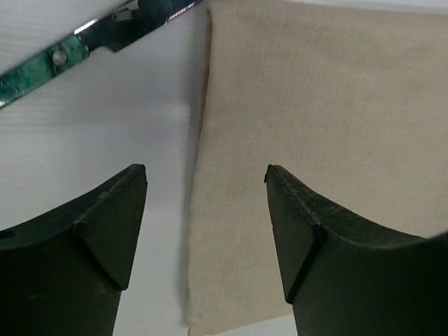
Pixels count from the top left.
How far past the fingertips, in the pointing direction, is the mottled green handle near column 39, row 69?
Answer: 38 mm forward.
How far am I from the beige-tan cloth napkin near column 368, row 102, measured at the fingertips?
Answer: The beige-tan cloth napkin is 127 mm away.
Please say if the mottled green handle is on the left or right of the tool.
Answer: The answer is left.
